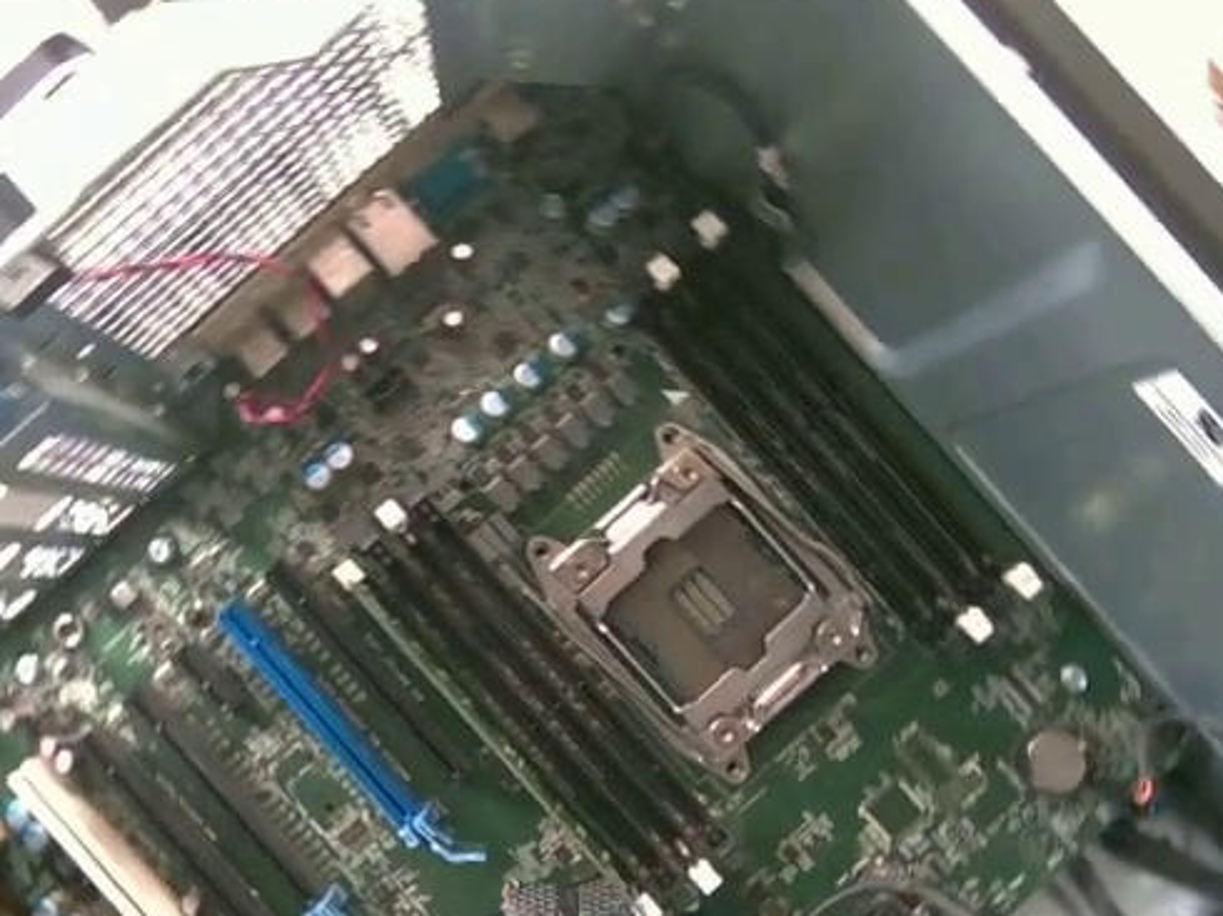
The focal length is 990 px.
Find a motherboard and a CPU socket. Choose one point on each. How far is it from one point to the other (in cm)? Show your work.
Motherboard: at (560, 567), depth ≈ 31.8 cm
CPU socket: at (710, 605), depth ≈ 32.2 cm
Difference in the image plane ≈ 5.1 cm
Depth difference = 32.2 - 31.8 = 0.4 cm
Straight-line distance = sqrt(difference in the image plane^2 + depth difference^2) = sqrt(5.1^2 + 0.4^2) = 5.1 cm
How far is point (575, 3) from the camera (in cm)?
23.6
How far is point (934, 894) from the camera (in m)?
0.292
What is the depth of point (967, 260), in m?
0.242
